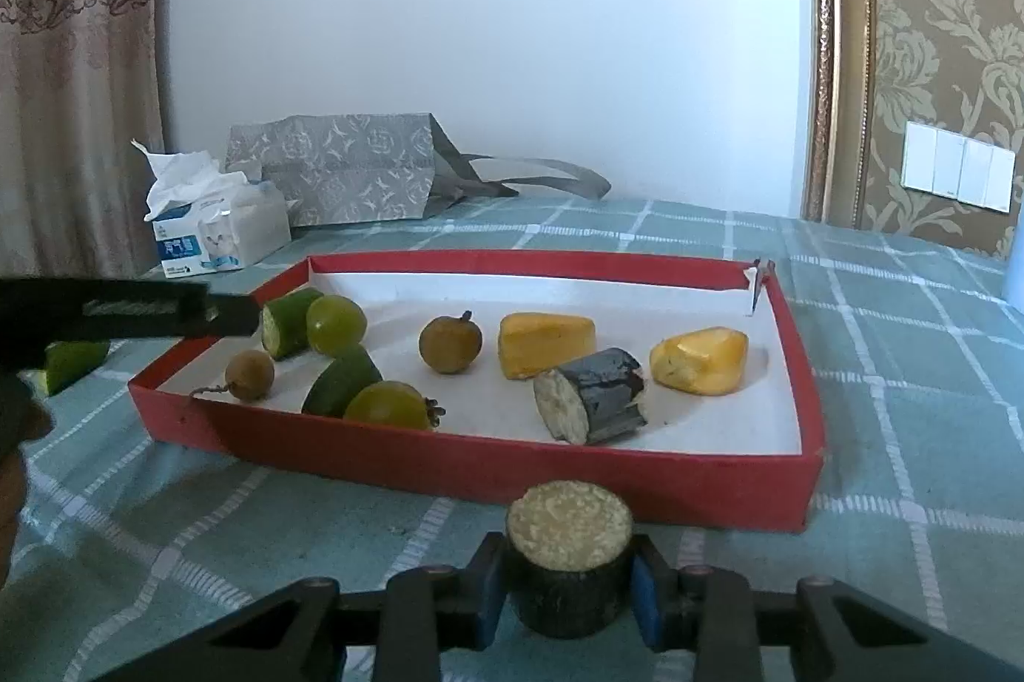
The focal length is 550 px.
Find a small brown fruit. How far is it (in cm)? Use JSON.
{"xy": [449, 343], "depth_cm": 26.4}
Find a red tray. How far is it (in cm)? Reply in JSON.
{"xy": [758, 490], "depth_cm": 16.9}
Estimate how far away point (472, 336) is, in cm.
26.8
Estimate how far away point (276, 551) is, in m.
0.18
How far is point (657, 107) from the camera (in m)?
0.69
